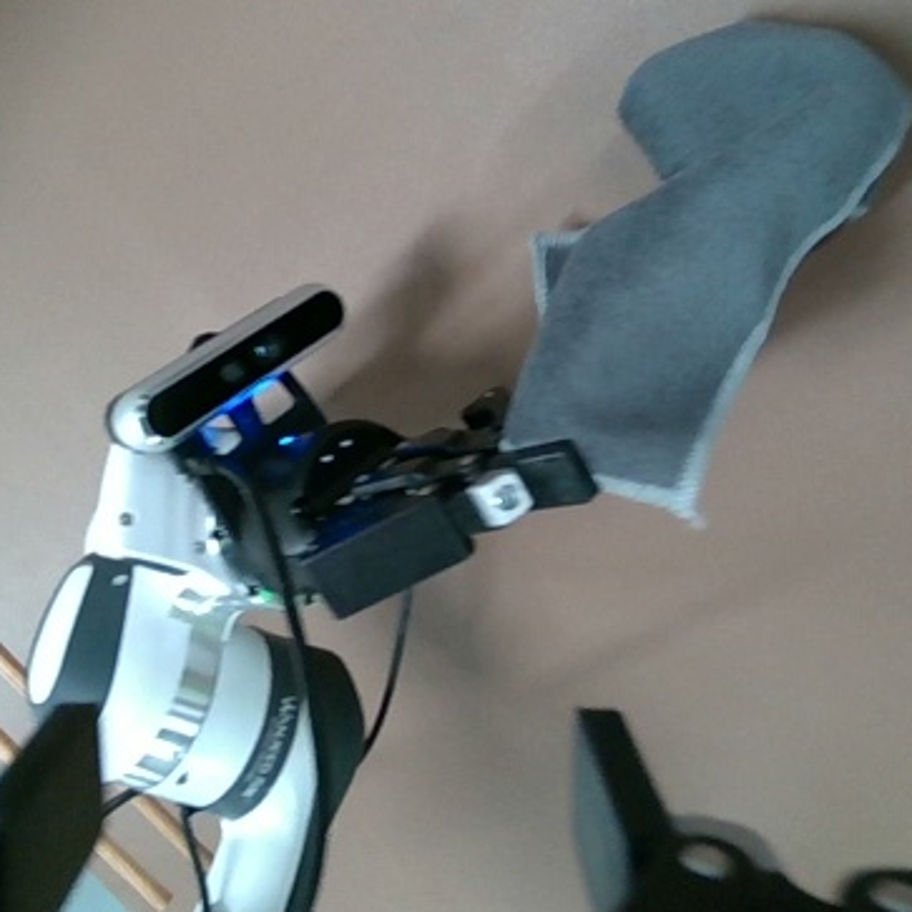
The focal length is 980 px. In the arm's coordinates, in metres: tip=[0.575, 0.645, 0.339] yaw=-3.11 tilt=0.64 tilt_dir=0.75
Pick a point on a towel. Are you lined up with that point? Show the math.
Towel: at (722, 257)
Spot straight below the gripper: (693, 270)
Offset right in the picture ≈ 0.008 m
Offset up in the picture ≈ 0.004 m
Picture right, in the arm's axes = (cos(yaw), sin(yaw)) = (cos(-3.11), sin(-3.11)) = (-1.000, -0.032)
Picture up, in the arm's axes = (-sin(yaw), cos(yaw)) = (0.032, -1.000)
Move = offset right · picture right + offset up · picture up = 0.008 · (-1.000, -0.032) + 0.004 · (0.032, -1.000) = (-0.008, -0.004) m
New position = tip + move = (0.575, 0.645) + (-0.008, -0.004) = (0.567, 0.641) m
Length of the move = √((-0.008)² + (-0.004)²) = 0.009 m
Lined up (within 0.02 m)? 0.009 < 0.02, so yes
